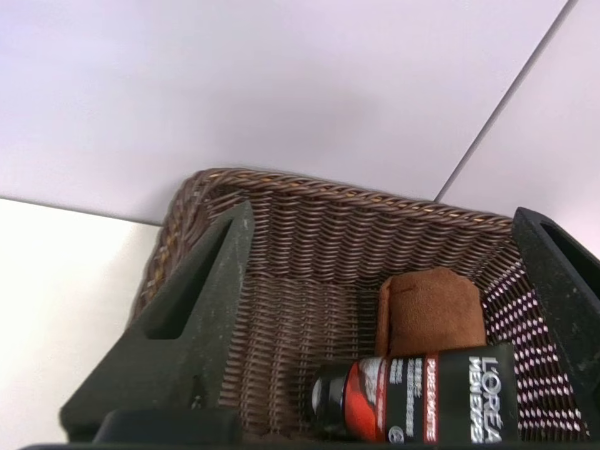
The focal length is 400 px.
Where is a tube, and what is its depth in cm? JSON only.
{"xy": [417, 400], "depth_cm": 24.4}
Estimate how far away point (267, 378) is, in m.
0.303
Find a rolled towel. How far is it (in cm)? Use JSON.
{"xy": [432, 309], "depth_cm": 29.3}
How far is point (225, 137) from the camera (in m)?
0.268
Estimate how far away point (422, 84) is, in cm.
22.5
